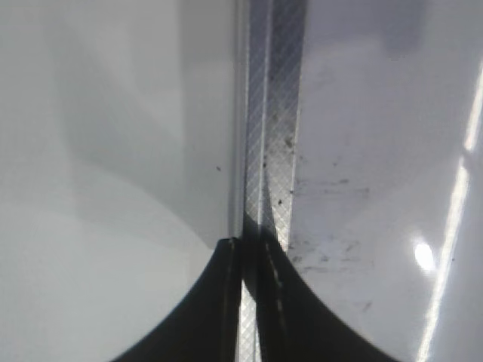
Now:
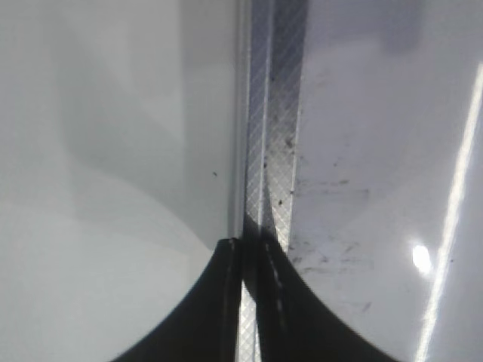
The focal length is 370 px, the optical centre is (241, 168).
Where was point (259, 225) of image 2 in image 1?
[259, 225]
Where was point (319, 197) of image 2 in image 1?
[320, 196]
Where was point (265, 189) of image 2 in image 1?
[264, 189]
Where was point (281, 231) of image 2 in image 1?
[280, 230]
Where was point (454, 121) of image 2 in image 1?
[456, 119]
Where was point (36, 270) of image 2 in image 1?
[37, 269]
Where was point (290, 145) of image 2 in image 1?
[290, 145]
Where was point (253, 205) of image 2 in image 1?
[253, 205]
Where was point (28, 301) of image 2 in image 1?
[29, 300]
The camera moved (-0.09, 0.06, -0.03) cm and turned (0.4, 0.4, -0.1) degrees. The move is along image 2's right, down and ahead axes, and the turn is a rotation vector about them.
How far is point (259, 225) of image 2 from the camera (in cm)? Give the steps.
Same point in image 1: (259, 225)
Lens distortion: small
Without the rotation = (259, 225) rotated by (-0.4, -0.4, 0.1) degrees = (256, 228)
Shift in x = 256 - 259 = -3 px, too small to triangulate
Depth ~ 13.6 cm
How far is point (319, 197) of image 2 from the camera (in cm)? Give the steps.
Same point in image 1: (320, 196)
Lens distortion: small
Without the rotation = (320, 196) rotated by (-0.4, -0.4, 0.1) degrees = (317, 199)
Shift in x = 317 - 319 = -2 px, too small to triangulate
Depth ~ 13.8 cm
